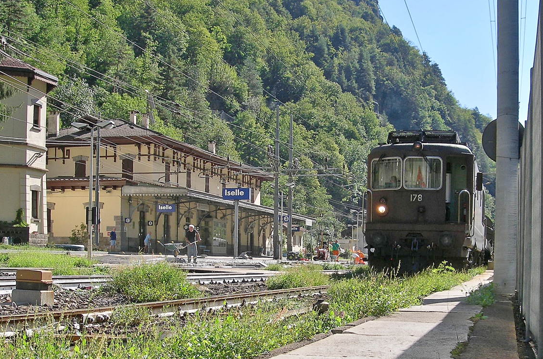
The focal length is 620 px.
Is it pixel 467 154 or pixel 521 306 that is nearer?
pixel 521 306

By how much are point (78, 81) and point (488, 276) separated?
5518cm

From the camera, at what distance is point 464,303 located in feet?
31.8

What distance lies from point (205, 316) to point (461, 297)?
16.4 feet

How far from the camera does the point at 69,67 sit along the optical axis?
66584 mm

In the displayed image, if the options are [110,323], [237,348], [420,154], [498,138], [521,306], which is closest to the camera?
[237,348]

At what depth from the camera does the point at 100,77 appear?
70.1m

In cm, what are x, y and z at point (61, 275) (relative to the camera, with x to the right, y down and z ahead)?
(-519, 238, 1543)

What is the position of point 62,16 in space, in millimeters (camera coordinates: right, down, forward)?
(-25085, -19492, 74812)

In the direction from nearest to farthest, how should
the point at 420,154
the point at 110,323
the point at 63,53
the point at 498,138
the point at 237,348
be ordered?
the point at 237,348, the point at 110,323, the point at 498,138, the point at 420,154, the point at 63,53

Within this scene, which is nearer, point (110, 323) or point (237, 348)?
point (237, 348)

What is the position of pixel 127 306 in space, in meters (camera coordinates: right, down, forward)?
(-1.87, 1.65, 8.11)

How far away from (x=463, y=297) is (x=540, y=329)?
20.9 feet

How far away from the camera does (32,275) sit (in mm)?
9751

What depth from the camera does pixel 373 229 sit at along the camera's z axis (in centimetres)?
1562

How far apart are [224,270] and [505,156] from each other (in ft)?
42.0

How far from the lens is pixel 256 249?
5716cm

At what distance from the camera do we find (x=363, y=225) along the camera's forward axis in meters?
18.9

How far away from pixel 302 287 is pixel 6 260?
10.6 metres

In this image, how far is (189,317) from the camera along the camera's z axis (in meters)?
7.17

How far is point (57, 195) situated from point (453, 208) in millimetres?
31111

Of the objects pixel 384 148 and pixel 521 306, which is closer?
pixel 521 306

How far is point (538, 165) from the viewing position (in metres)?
4.99
